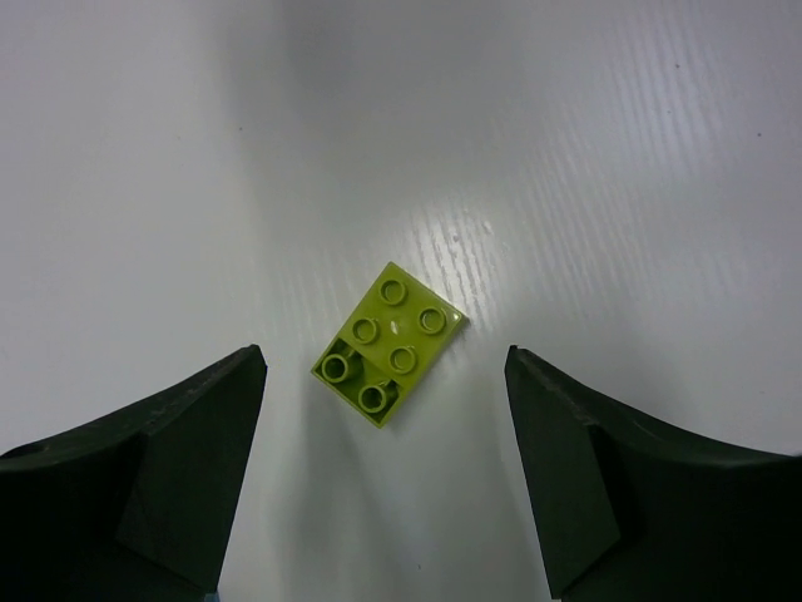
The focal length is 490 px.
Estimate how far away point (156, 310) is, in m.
0.202
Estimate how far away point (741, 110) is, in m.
0.165
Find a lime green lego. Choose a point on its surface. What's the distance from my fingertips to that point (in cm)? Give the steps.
Where the fingertips would meet: pixel (383, 362), depth ≈ 14.9 cm
Lime green lego: pixel (389, 345), depth ≈ 16.7 cm
Ahead = object depth - fingertip depth = 16.7 - 14.9 = 1.8 cm
Right of the fingertips ≈ 0.1 cm
Down from the fingertips ≈ -0.4 cm
Total distance = √(ahead² + right² + down²) = √(1.8² + 0.1² + (-0.4)²) = 1.8 cm
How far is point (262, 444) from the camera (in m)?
0.188
